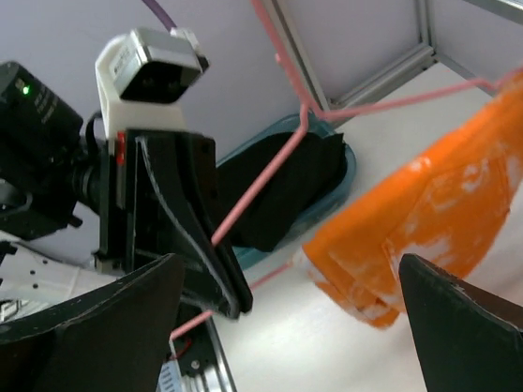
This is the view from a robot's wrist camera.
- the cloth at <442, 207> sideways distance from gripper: 12cm to the right
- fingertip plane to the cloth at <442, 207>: 11cm
